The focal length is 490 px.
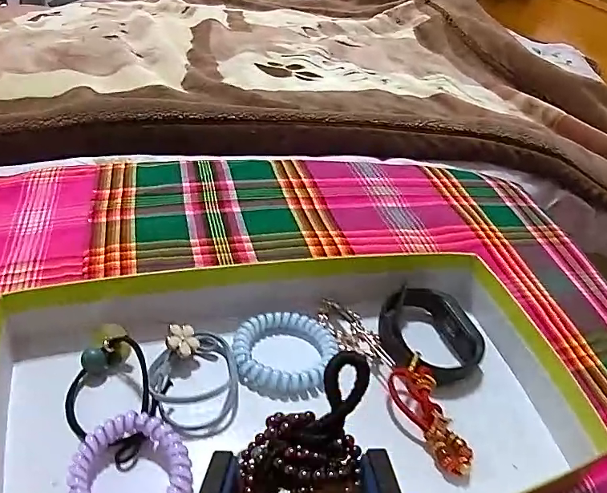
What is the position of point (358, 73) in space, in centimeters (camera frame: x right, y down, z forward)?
(11.4, -36.7, 98.9)

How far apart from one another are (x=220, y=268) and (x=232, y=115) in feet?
1.104

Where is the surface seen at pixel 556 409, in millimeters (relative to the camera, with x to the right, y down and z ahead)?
(138, 82, 230)

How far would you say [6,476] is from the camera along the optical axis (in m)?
0.168

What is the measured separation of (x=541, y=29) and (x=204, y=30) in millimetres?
1237

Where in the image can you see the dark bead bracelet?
(297, 484)

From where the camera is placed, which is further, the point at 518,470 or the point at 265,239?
the point at 265,239

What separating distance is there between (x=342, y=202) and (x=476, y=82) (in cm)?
96.4

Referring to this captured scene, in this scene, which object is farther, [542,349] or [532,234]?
[532,234]

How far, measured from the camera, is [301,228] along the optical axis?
0.353 m

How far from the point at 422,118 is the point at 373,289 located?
390 mm

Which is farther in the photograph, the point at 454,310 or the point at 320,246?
the point at 320,246

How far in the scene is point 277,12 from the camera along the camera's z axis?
4.965 feet

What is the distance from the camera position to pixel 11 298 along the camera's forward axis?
21.7 cm

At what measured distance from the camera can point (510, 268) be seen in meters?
0.353

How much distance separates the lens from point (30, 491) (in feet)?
0.542

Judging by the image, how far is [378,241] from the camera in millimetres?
354

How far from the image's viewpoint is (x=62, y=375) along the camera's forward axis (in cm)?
21.8
